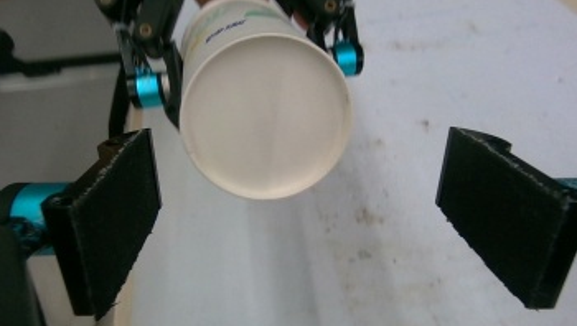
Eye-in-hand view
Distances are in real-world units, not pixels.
Euclidean distance point (553,312) to point (414,256): 8 cm
distance point (79,280) to point (89,229): 1 cm
larger camera distance point (452,56) or point (79,280): Point (452,56)
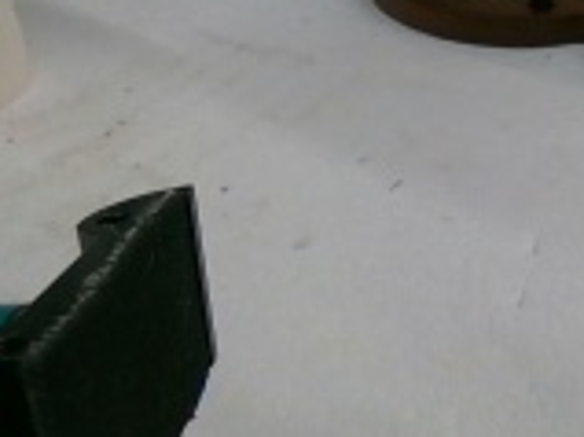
Euclidean distance point (571,126) to point (314,45): 9 cm
distance point (361,34) to point (303,145): 7 cm
larger camera distance point (303,145) or point (314,45): Point (314,45)
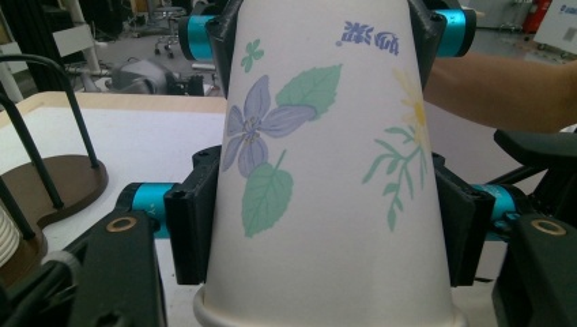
Euclidean distance point (366,72) to point (415,288): 5 cm
distance point (313,105) to point (242,30): 4 cm
larger camera distance point (89,205) or point (308,135): Point (89,205)
